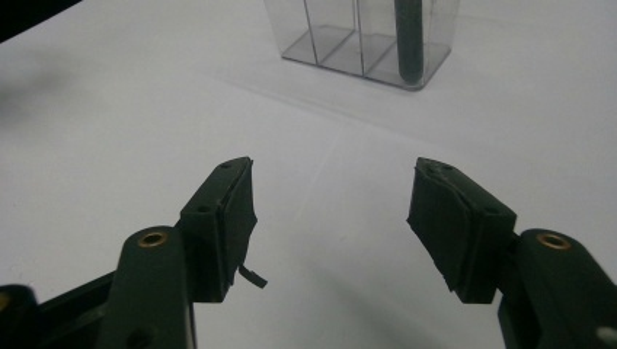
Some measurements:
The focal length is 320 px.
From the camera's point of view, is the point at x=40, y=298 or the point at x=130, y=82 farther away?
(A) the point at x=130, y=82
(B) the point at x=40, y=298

A

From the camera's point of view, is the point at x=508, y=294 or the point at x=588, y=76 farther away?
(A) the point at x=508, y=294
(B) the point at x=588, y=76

B

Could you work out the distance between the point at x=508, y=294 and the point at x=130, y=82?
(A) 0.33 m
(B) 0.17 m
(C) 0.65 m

A

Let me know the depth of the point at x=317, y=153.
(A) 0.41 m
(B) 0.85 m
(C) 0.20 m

C

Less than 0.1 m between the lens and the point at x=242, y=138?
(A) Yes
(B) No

B

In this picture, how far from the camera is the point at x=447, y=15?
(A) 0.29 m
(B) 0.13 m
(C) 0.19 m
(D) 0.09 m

C

